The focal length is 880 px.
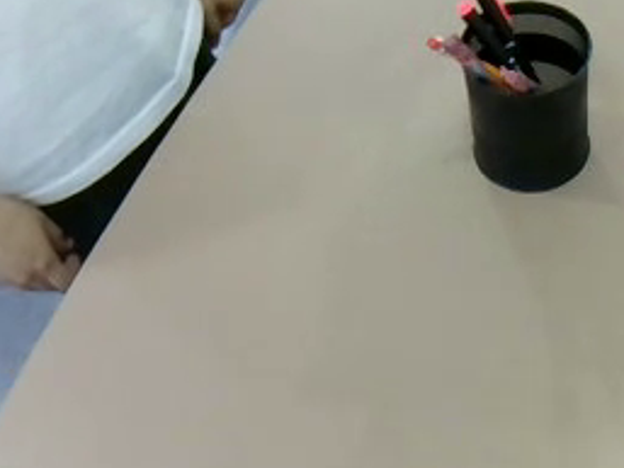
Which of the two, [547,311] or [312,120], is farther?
[312,120]

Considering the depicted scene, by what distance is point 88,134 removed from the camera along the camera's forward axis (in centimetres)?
81.2

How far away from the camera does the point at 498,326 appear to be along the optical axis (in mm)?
537

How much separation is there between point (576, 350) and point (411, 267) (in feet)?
0.404

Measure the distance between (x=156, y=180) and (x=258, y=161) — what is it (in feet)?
0.272

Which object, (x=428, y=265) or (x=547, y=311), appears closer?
(x=547, y=311)

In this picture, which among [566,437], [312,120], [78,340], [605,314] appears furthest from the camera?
[312,120]

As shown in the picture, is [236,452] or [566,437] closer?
[566,437]

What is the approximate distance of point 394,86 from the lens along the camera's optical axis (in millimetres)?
669

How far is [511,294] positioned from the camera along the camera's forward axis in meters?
0.548

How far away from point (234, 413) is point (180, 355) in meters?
0.060

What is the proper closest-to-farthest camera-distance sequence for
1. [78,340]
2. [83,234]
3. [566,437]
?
[566,437]
[78,340]
[83,234]

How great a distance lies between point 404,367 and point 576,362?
4.19 inches

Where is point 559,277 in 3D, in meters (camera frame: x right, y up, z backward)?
(0.157, -0.027, -0.545)

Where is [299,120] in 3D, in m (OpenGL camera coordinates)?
(-0.010, 0.088, -0.674)

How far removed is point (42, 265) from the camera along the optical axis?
2.746 feet

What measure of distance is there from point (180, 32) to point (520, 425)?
0.536m

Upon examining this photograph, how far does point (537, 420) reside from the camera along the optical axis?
49.8 cm

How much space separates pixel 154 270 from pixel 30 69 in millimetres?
244

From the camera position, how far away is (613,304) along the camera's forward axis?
0.526 meters

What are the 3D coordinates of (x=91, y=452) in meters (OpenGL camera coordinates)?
(-0.149, -0.142, -0.562)

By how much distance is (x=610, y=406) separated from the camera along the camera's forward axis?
1.610ft

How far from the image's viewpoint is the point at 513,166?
1.870ft
